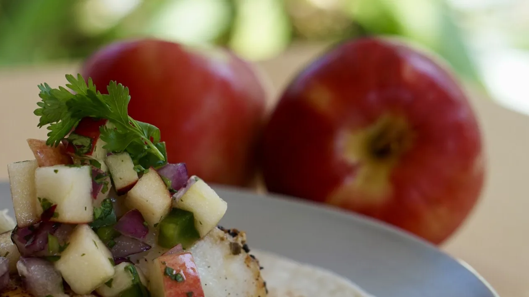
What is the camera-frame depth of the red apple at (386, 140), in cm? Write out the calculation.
Edge pixels: (274, 108), (485, 177)
True span across the view ~ 7.9 cm
Apparent span = sqrt((485 - 274)**2 + (177 - 108)**2) = 222 px
Focal length ~ 1670 px
Distance from the camera = focal length * true span / apparent span = 1670 * 7.9 / 222 = 59.4 cm
